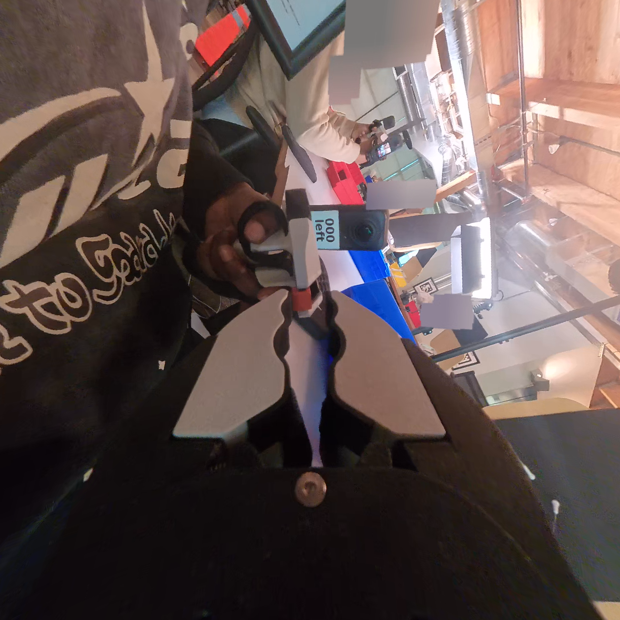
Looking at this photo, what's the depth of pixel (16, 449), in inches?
3.6 in
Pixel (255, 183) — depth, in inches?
35.6 in
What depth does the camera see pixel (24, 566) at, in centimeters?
8.9 cm
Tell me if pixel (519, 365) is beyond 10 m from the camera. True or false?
false
